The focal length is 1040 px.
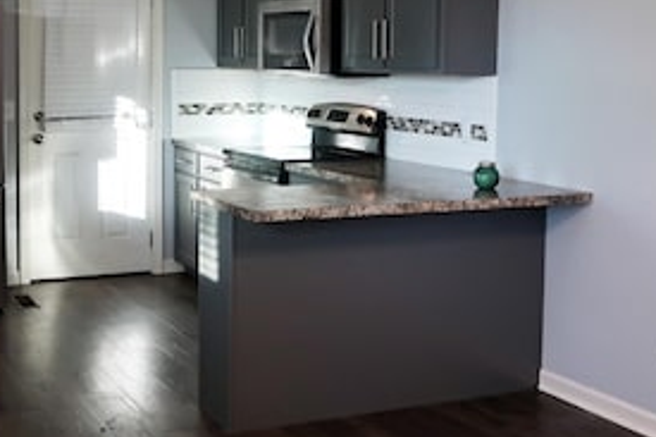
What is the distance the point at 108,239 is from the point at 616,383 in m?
3.30

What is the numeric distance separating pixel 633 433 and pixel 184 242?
3148 mm

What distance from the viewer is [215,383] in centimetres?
395

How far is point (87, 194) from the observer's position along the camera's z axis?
244 inches

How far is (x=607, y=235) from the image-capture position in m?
4.16

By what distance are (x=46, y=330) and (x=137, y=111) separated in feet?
5.64

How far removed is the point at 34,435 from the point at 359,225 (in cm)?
144

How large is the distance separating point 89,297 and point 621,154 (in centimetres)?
314

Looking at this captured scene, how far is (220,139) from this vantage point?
21.5 feet

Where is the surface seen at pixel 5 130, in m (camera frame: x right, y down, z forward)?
(-1.89, -0.51, 5.91)

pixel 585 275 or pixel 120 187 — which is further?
pixel 120 187

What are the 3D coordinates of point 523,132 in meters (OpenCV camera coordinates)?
(0.83, -0.37, 4.51)

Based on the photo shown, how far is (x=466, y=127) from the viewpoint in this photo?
15.9 ft

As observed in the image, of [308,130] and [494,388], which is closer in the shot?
[494,388]

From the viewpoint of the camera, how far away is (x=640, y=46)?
3909 mm

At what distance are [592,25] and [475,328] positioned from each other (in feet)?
4.27

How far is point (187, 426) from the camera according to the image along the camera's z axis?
392 cm

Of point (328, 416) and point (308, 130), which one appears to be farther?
point (308, 130)

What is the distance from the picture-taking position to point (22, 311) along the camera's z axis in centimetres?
552

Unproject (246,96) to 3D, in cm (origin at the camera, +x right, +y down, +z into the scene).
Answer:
(-53, -80, 670)

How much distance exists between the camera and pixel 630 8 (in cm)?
393
